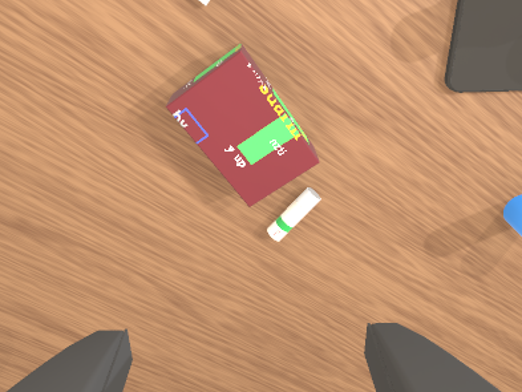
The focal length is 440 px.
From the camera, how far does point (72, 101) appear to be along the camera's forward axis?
0.315 m

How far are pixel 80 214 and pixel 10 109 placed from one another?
0.095m

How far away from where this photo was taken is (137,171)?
343mm

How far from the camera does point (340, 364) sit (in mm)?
452

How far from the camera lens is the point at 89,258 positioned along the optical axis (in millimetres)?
380

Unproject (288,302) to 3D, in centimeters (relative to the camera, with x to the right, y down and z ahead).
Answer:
(2.6, 9.8, 41.1)

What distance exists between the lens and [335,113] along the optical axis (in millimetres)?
327

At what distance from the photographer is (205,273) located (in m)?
0.392

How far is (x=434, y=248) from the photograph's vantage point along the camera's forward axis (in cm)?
38.8

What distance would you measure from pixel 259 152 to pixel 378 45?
0.112 m

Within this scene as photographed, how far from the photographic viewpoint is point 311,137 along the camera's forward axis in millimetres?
335

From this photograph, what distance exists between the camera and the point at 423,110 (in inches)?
12.92

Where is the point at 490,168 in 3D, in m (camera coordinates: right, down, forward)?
(0.184, -0.022, 0.353)

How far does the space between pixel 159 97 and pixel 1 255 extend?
0.200 m

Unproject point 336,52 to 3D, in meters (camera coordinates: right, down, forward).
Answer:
(0.053, -0.100, 0.306)

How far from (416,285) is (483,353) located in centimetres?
12.1
